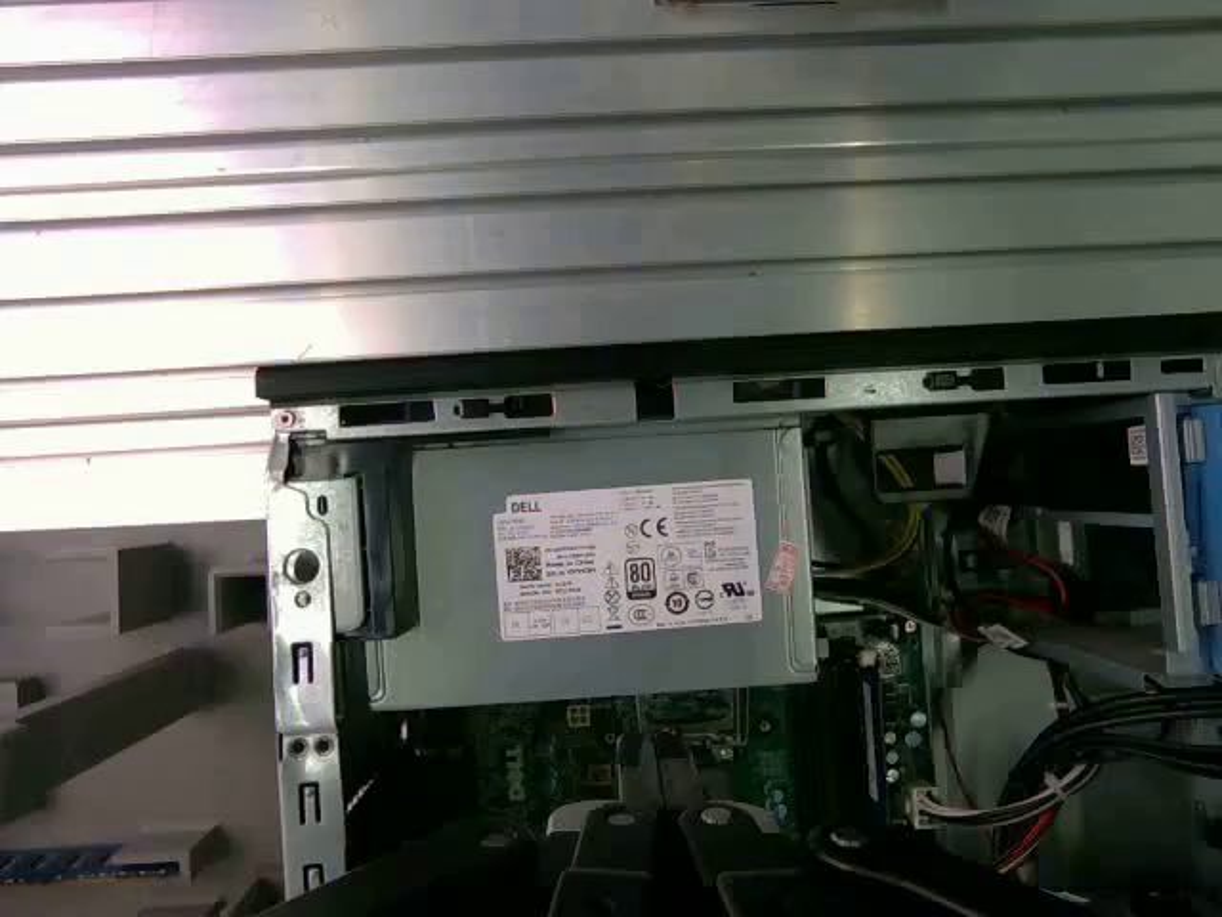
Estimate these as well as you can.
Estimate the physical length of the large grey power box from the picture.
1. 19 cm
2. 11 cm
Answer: 2
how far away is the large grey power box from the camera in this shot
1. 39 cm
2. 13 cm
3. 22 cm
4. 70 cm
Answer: 3
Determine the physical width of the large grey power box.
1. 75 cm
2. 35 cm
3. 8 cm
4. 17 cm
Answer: 3
